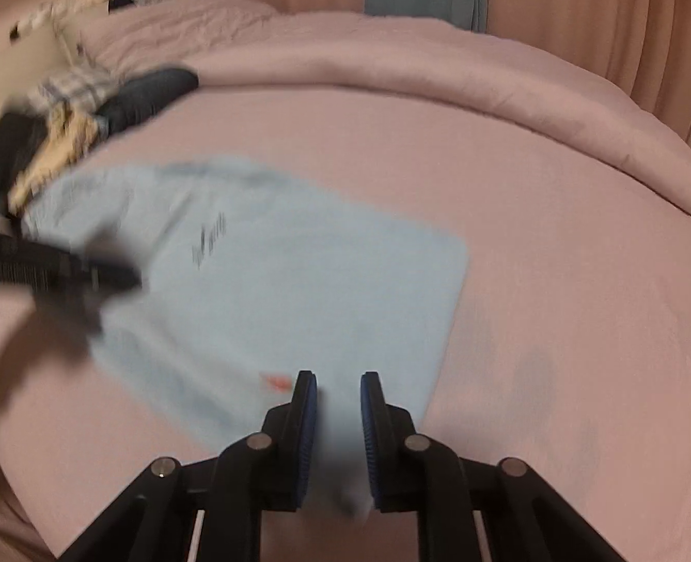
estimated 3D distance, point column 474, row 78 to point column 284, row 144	294 mm
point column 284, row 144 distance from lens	344 mm
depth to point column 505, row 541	43 mm
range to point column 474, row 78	365 mm
